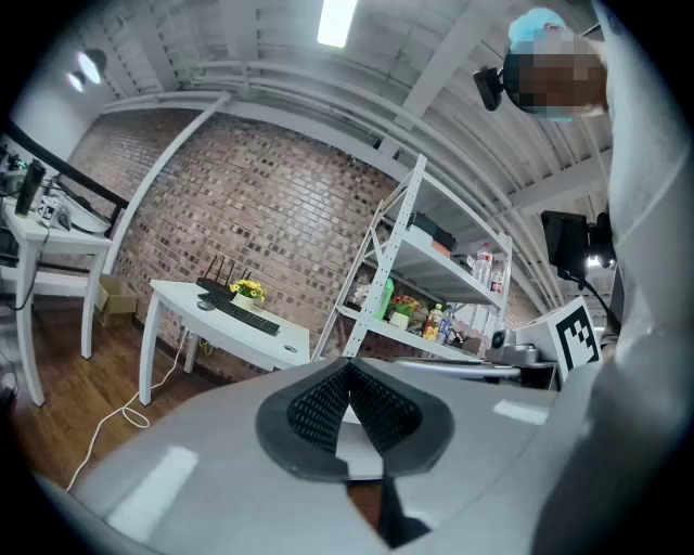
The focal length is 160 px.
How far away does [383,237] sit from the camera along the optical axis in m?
1.377

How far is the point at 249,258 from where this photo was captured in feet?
3.674

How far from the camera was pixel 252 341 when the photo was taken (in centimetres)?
55.4

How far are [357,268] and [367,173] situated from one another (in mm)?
940

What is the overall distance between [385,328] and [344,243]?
32.65 inches

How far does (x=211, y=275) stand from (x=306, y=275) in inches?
29.08

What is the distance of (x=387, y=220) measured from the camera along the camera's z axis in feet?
4.380

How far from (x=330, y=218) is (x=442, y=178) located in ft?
3.986

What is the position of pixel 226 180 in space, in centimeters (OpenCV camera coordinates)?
(-104.9, -83.2, 111.4)

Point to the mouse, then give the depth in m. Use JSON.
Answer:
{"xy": [206, 306], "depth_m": 0.569}

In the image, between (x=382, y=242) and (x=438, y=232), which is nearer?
(x=438, y=232)

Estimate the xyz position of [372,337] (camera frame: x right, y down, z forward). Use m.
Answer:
(0.207, 0.500, 1.268)

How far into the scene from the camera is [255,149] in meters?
1.191

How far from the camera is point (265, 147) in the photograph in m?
1.213

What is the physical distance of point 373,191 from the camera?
140.2 cm

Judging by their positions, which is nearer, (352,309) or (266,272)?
(352,309)

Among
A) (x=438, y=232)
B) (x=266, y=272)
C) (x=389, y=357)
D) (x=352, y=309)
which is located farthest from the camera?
(x=389, y=357)

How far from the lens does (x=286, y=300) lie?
1.154 metres
